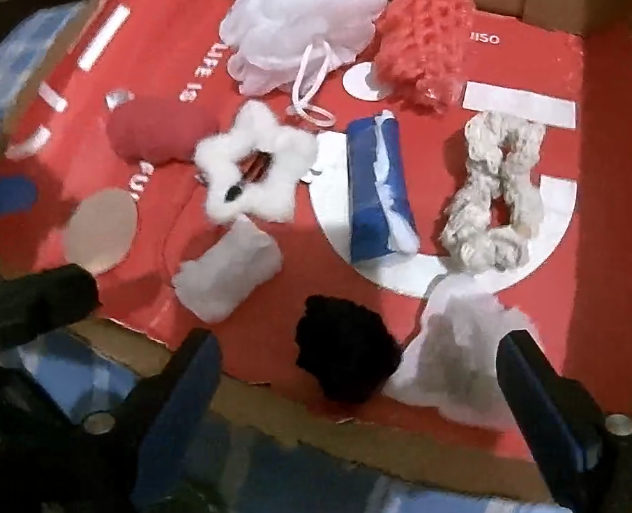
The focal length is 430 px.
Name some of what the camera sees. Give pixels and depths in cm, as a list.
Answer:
- black pom-pom [347, 356]: 15.1 cm

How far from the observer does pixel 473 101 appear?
21.7 centimetres

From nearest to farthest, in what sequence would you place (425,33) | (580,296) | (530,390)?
1. (530,390)
2. (580,296)
3. (425,33)

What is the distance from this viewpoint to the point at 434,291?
0.18m

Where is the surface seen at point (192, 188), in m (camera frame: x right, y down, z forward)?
(-0.070, -0.037, 0.234)

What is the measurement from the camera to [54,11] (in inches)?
16.38

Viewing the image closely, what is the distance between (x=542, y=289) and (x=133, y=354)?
181mm

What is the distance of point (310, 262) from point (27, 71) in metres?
0.41

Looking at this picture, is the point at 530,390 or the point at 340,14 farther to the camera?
the point at 340,14

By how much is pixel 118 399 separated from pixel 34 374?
7.8 cm

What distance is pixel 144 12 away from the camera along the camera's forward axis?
27.1 cm

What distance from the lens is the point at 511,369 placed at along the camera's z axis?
0.319 feet

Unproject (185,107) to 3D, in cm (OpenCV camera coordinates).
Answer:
(-7.5, -8.2, 22.6)

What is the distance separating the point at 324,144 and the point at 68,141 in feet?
0.58

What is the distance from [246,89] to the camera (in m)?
0.23

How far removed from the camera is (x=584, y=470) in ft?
0.20

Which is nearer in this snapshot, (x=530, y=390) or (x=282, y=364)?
(x=530, y=390)

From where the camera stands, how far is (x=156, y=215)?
0.23 metres
